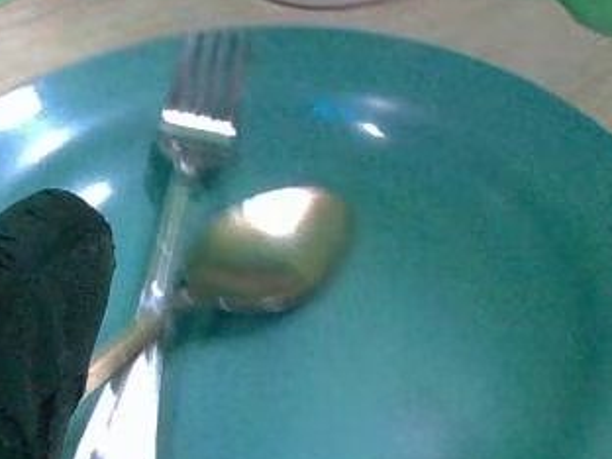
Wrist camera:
* **the point at column 236, row 51 depth from viewpoint:** 0.29 metres
* **measured depth of the point at column 220, row 40:** 0.29 metres
* **the point at column 297, row 401 to the point at column 220, row 40 straight line:** 0.14 metres
* **further back: the point at column 99, row 287 or the point at column 526, row 204:** the point at column 526, row 204
